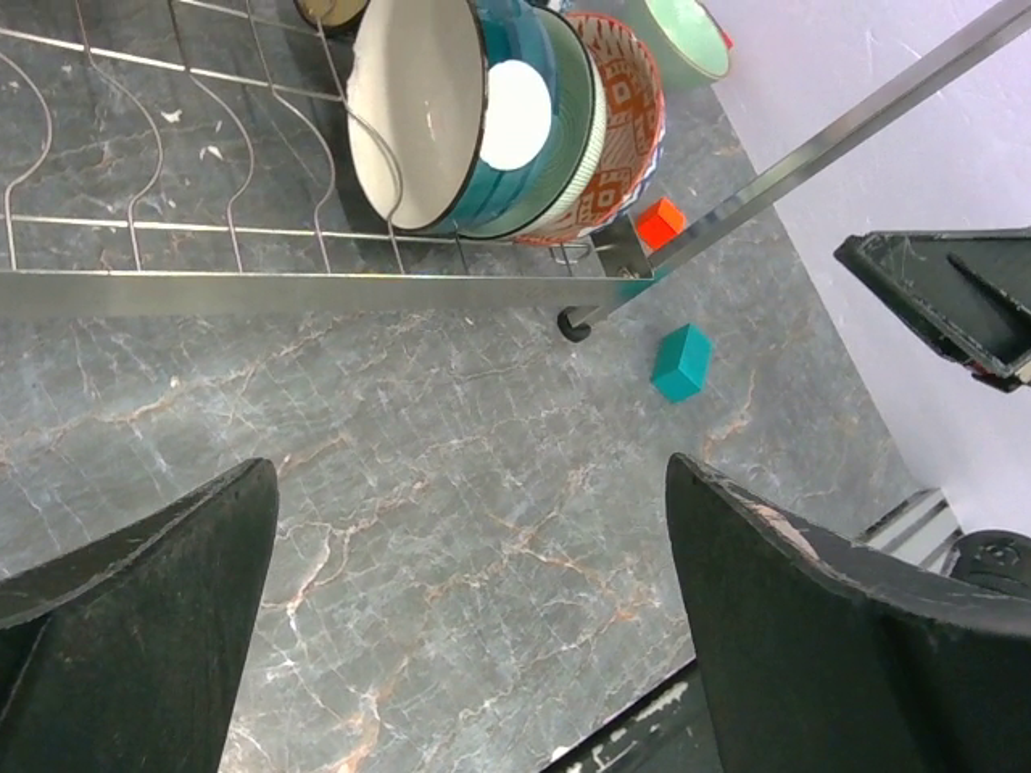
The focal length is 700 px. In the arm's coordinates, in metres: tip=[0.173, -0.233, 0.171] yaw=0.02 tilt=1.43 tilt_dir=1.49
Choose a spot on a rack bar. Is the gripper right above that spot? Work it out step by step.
Rack bar: at (716, 226)
Going straight down, the gripper lands at: (234, 611)
Gap right in the image ≈ 0.204 m
Gap up in the image ≈ 0.215 m
Image right, in the arm's axes = (cos(yaw), sin(yaw)) = (cos(0.02), sin(0.02)) = (1.000, 0.020)
Image up, in the arm's axes = (-sin(yaw), cos(yaw)) = (-0.020, 1.000)
Move = gap right × image right + gap up × image up = 0.204 × (1.000, 0.020) + 0.215 × (-0.020, 1.000) = (0.200, 0.219) m
New position = tip + move = (0.173, -0.233) + (0.200, 0.219) = (0.373, -0.014) m
Distance to move = √(0.200² + 0.219²) = 0.297 m
Lined up (within 0.02 m)? 0.297 ≥ 0.02, so no
